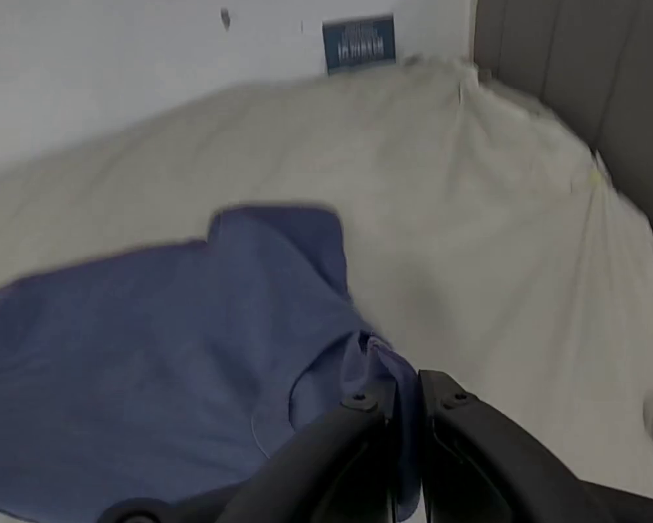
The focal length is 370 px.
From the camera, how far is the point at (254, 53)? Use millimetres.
~784 millimetres.
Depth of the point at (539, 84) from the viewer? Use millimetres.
~488 millimetres.
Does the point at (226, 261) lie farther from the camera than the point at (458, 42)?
No.
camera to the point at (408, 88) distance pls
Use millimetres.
~658 millimetres.
